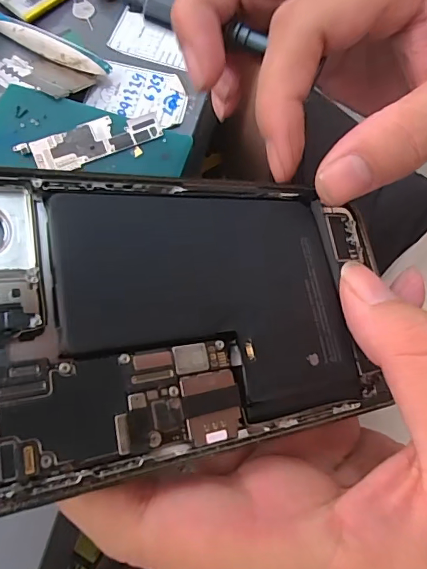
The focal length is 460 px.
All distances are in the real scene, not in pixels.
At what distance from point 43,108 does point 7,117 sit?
0.02 metres

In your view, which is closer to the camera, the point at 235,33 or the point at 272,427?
the point at 272,427

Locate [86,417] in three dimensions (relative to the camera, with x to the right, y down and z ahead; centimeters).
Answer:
(-2.9, 3.0, 10.6)

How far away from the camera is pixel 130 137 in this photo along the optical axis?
0.24m

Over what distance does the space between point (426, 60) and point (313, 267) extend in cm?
8.6

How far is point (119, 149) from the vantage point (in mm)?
235

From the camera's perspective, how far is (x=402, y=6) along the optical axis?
0.15 m

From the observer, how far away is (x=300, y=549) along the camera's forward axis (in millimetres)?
109

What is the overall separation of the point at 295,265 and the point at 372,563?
81mm

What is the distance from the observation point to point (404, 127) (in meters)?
0.14

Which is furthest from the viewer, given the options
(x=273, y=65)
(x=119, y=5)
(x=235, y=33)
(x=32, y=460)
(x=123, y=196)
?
(x=119, y=5)

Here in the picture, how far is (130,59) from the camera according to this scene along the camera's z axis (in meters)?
0.27

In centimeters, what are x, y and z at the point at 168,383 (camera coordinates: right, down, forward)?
(-1.2, 2.5, 11.8)

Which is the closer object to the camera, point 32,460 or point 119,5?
point 32,460

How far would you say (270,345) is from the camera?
0.427 ft

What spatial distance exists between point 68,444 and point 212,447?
36mm

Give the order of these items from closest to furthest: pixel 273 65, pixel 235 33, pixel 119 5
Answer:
pixel 273 65, pixel 235 33, pixel 119 5

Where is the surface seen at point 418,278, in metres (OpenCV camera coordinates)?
(0.074, -0.003, 0.166)

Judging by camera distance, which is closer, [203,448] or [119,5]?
[203,448]

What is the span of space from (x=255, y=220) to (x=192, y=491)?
80mm

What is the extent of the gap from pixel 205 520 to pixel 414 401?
0.06 meters

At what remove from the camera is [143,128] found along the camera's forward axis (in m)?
0.24

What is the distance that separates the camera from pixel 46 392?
0.339 feet
